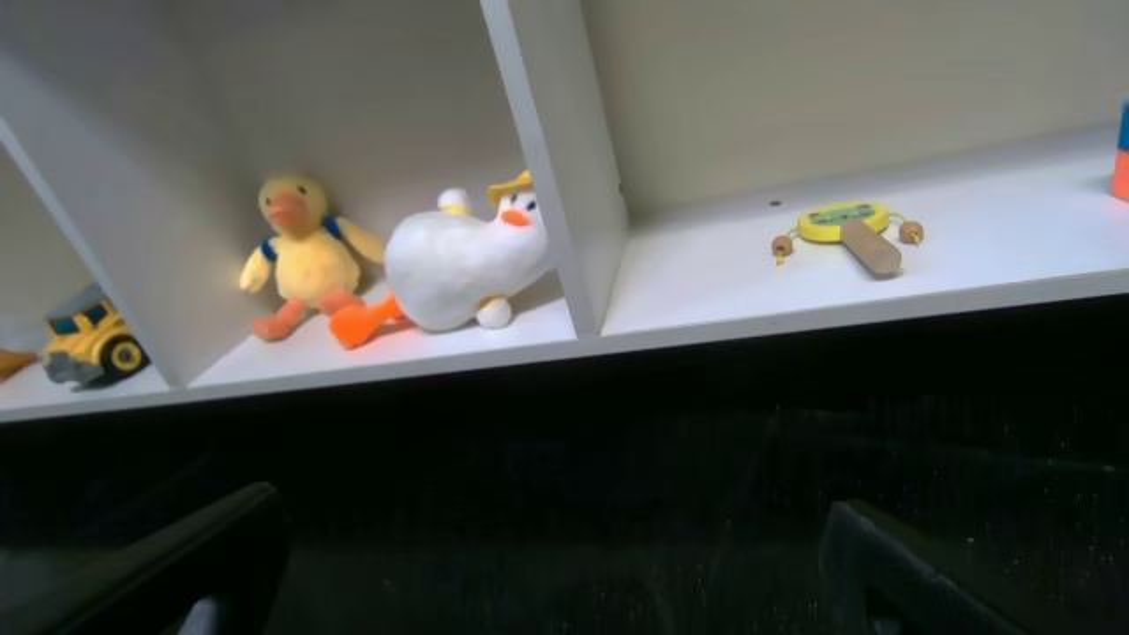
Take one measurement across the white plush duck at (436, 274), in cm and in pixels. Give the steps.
True size: about 7.4 cm
Opposite edges: (422, 213), (450, 328)
Size in the image = sqrt((450 - 422)^2 + (328 - 213)^2) = 118 px
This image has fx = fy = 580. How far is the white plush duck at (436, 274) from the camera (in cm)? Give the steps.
Depth = focal length * true size / size in the image = 580 * 7.4 / 118 = 36.4 cm
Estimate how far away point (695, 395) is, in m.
0.394
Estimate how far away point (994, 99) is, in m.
0.400
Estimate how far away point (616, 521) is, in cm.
31.8
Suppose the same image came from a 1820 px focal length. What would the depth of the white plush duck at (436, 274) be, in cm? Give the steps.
Depth = focal length * true size / size in the image = 1820 * 7.4 / 118 = 114.1 cm
